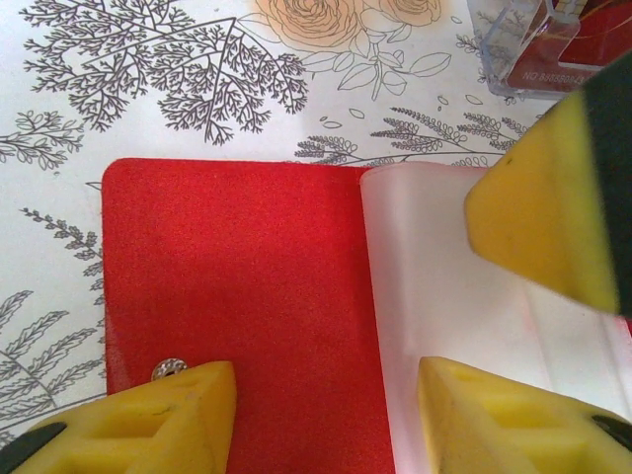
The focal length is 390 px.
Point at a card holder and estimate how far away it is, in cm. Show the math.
Pixel: (237, 286)
Edges: (106, 320), (373, 313)
Span in pixels = sqrt((373 - 106)^2 + (320 - 313)^2) = 267 px
Actual span ≈ 7.0 cm
Distance = focal length * actual span / span in pixels = 390 * 7.0 / 267 = 10.2 cm
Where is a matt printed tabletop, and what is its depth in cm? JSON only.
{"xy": [148, 89], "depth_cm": 11.5}
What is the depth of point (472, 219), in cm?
9.2
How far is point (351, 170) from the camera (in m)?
0.120
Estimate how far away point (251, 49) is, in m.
0.127
